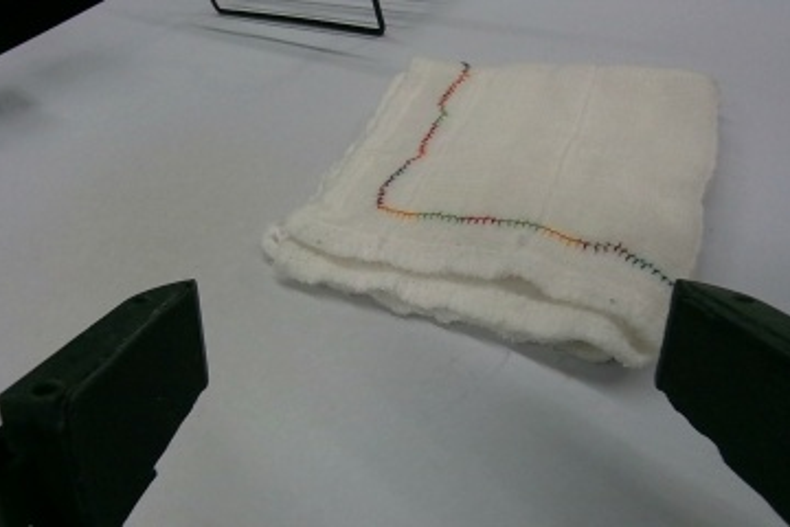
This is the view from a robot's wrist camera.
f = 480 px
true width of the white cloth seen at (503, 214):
14 cm
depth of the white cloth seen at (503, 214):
17 cm
